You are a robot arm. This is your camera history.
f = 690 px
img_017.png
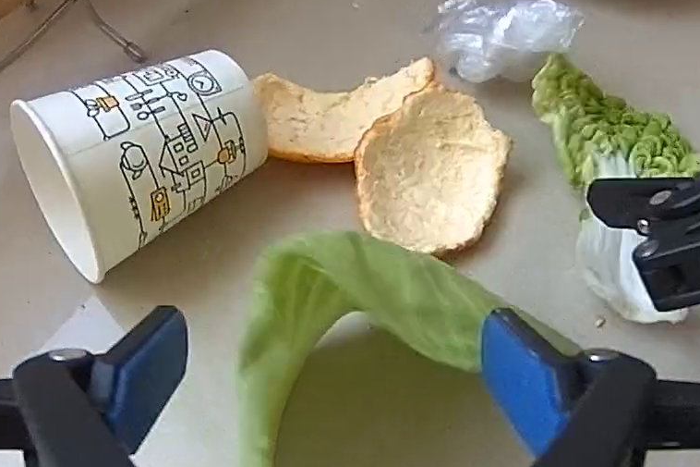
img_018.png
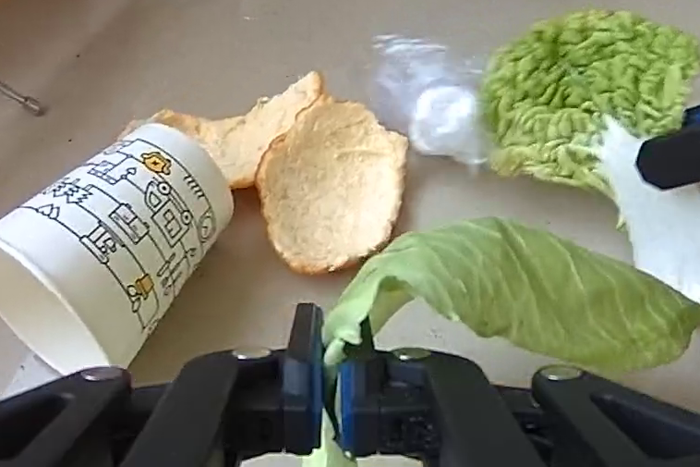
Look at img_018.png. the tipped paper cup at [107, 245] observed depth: 0.209 m
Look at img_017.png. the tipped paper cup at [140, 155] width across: 0.059 m
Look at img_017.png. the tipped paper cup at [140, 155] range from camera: 0.236 m
